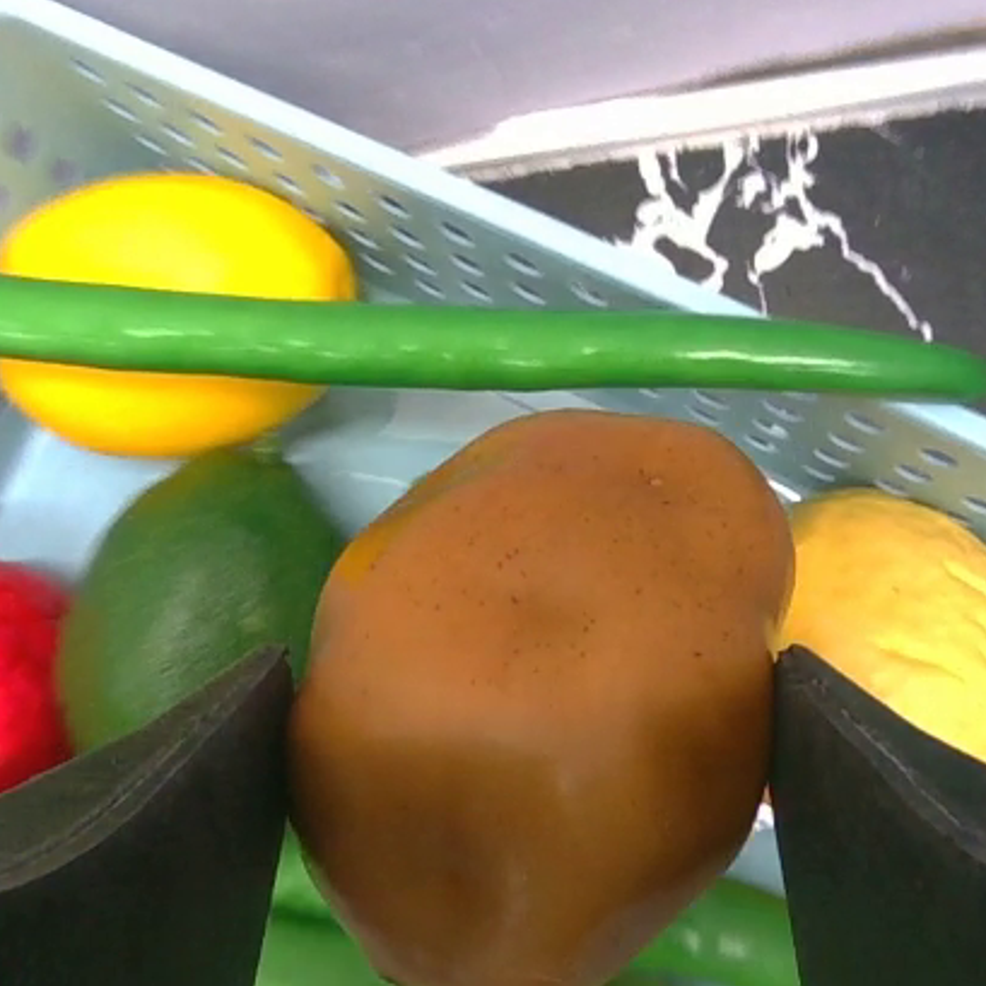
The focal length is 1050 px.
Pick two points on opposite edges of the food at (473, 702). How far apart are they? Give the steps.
Real span ≈ 5.8 cm
Endpoints: (305, 681), (769, 739)
Apparent span = √((769 − 305)² + (739 − 681)²) = 468 px
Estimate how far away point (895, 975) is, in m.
0.092
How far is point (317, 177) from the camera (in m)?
0.216
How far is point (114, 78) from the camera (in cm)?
21.3
